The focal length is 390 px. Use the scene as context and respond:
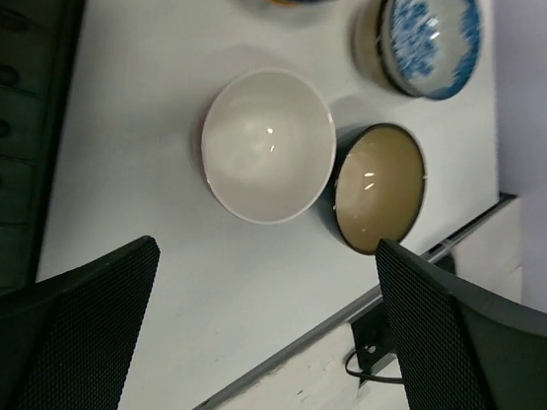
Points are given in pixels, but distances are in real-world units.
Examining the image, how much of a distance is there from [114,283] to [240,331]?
11.31 inches

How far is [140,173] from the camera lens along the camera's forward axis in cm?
30.0

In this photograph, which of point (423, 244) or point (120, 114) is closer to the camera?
point (120, 114)

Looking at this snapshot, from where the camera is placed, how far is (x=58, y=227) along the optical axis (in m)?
0.276

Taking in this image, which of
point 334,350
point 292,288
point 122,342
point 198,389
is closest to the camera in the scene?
point 122,342

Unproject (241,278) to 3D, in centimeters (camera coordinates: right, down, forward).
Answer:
(-3.0, 7.0, 37.0)

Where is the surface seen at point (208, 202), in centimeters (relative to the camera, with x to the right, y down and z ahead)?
(-5.6, -0.2, 33.7)

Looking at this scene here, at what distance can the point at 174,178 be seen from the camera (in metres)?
0.316

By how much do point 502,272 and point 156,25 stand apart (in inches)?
25.79

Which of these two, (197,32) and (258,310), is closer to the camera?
(197,32)

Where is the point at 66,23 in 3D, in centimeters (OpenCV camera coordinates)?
(-12.2, -10.8, 22.6)

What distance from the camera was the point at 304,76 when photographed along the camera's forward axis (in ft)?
1.201

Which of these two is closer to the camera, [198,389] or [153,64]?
[153,64]

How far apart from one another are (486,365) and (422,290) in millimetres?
32

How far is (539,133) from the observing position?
1.847 feet

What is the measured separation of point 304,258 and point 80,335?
12.78 inches

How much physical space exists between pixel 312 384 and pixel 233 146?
292mm

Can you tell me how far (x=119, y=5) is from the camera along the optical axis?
270mm

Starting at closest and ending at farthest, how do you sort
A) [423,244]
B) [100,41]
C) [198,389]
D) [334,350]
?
[100,41], [198,389], [334,350], [423,244]

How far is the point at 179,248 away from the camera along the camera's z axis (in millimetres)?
330

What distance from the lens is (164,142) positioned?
306 millimetres

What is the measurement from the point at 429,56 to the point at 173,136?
271mm

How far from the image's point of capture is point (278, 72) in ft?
0.996
